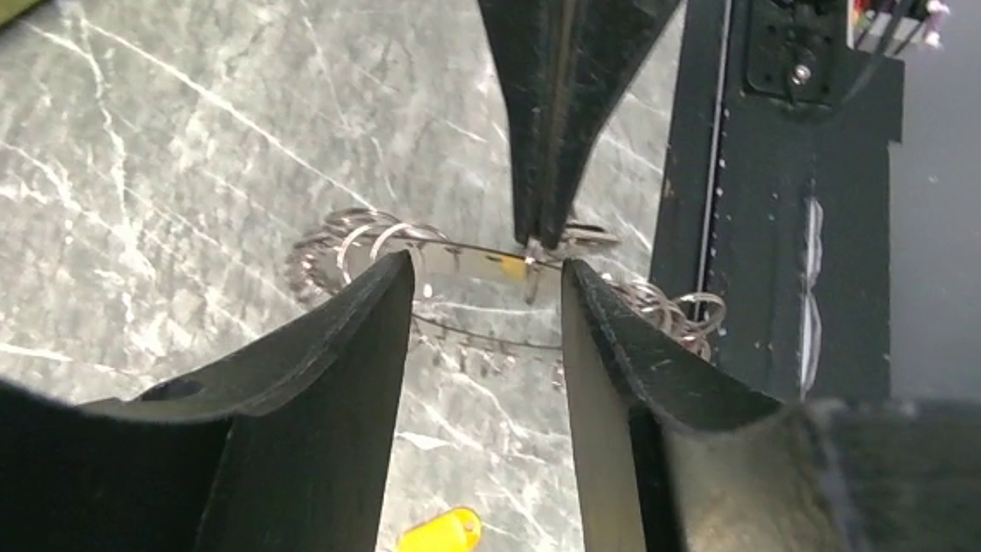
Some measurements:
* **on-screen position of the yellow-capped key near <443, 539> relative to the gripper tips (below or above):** below
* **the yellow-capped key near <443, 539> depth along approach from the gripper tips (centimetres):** 0.5
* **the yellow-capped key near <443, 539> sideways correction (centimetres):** left by 3.2
